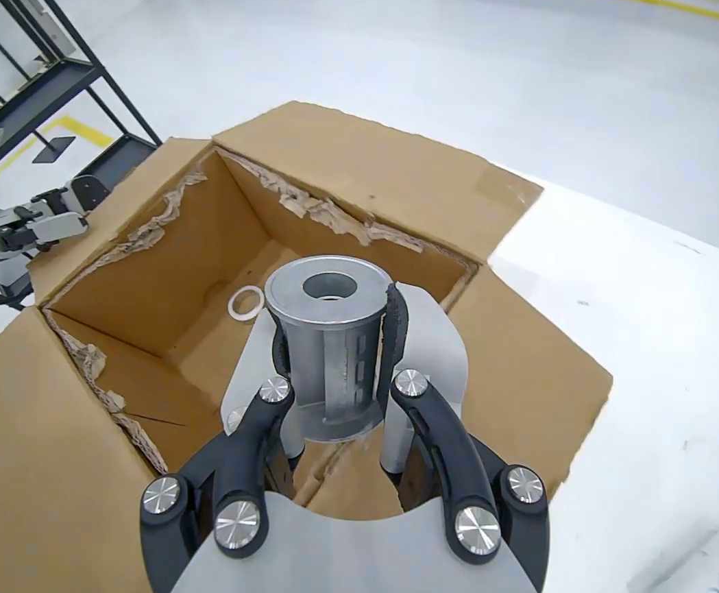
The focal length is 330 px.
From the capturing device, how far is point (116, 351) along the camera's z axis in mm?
331

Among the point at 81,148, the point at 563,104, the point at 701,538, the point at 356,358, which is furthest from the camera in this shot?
the point at 81,148

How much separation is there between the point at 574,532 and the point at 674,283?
0.928 ft

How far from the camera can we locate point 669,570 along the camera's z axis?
225 millimetres

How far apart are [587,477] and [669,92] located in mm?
1927

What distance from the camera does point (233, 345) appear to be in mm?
409

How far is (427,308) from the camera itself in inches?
4.20

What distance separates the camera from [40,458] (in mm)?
206

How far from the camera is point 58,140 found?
2.219 m

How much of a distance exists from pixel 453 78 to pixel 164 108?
1798 mm

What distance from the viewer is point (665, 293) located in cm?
33.1

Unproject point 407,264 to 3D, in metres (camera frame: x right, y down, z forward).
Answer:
(0.036, -0.025, 0.270)

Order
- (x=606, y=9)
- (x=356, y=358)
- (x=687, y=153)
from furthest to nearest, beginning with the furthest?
(x=606, y=9) → (x=687, y=153) → (x=356, y=358)

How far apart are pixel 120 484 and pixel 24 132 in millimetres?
1173

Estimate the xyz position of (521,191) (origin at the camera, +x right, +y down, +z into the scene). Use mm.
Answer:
(129, -85, 261)

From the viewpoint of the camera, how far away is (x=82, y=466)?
201 millimetres

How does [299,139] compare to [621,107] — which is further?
[621,107]

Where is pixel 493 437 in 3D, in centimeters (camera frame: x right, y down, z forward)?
(7.6, 8.2, 18.3)

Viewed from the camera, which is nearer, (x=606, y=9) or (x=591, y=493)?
(x=591, y=493)

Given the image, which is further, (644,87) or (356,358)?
(644,87)

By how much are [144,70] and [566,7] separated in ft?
9.649

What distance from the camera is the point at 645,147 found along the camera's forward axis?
4.010 ft

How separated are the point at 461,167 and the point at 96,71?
1207 mm
